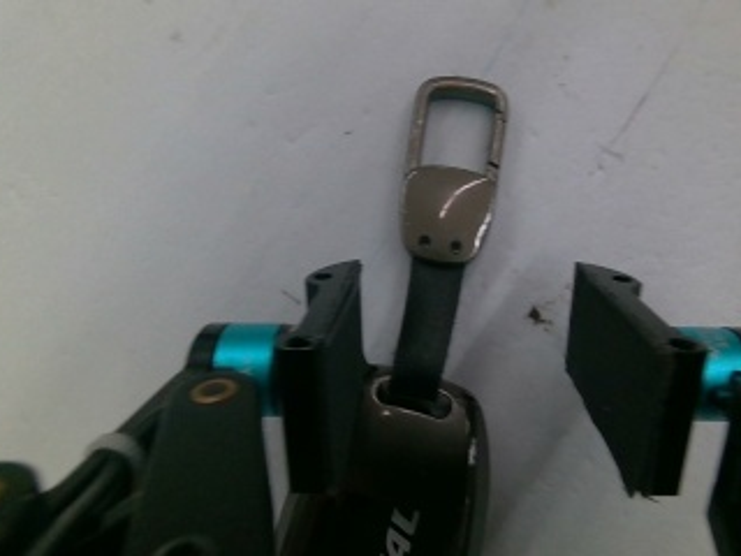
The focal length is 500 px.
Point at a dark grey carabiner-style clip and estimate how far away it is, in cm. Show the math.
Position in the image: (448, 193)
Endpoints: (439, 259), (464, 80)
Apparent size = √((464 - 439)² + (259 - 80)²) = 181 px
Real size ≈ 4.1 cm
Distance from the camera = focal length × real size / apparent size = 500 × 4.1 / 181 = 11.3 cm
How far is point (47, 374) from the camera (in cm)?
12.1
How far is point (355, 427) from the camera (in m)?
0.098
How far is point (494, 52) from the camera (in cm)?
11.9
